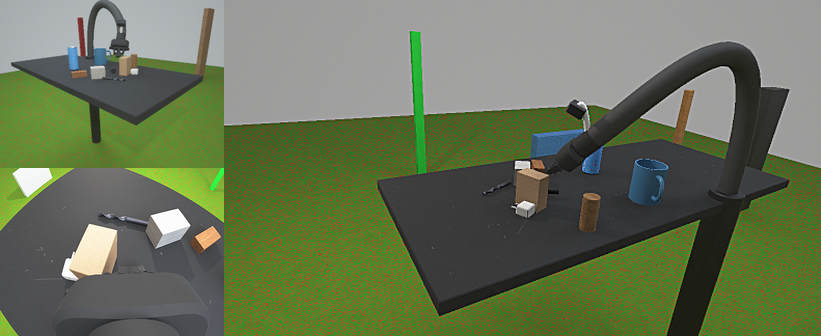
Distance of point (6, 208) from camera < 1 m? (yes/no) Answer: No.
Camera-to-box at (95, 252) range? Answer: 0.165 m.
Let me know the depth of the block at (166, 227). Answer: 0.220 m.
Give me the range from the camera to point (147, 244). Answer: 0.266 m.
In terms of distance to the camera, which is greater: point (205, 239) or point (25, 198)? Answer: Point (25, 198).
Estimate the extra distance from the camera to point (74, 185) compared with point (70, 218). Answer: 0.055 m.
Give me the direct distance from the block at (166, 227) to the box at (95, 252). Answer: 0.133 m.
